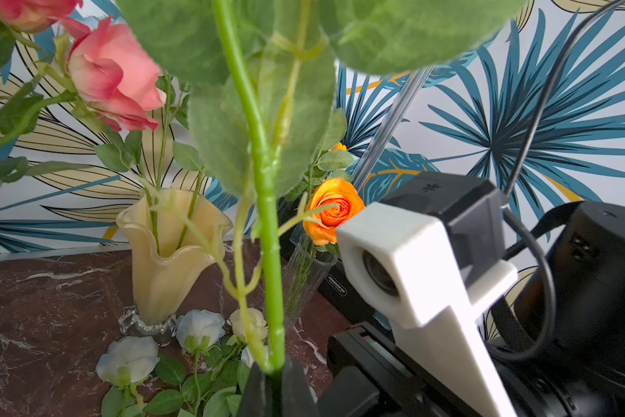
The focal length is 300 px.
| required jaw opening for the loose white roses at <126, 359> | 0.07 m. |
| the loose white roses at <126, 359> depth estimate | 0.41 m. |
